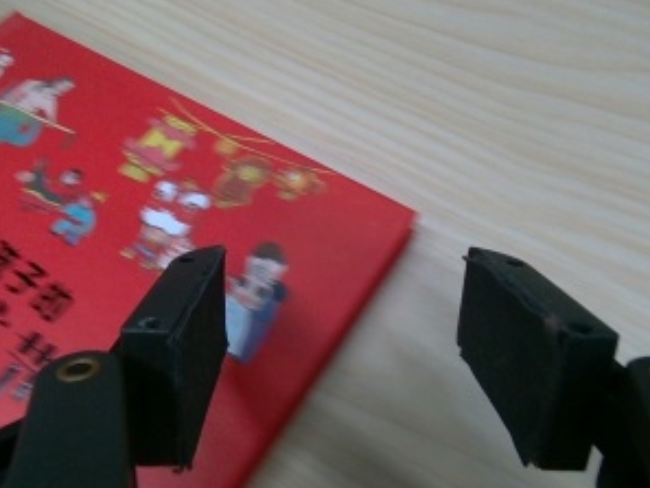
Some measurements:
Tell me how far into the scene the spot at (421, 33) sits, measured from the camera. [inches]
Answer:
~7.0 in
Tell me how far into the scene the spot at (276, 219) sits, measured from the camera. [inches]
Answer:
~5.0 in
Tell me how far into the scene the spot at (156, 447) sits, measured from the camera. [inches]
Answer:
~2.4 in
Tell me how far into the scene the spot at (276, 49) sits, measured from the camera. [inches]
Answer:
~6.9 in
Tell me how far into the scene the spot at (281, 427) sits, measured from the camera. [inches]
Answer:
~4.4 in
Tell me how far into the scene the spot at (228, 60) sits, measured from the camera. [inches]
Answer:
~6.9 in
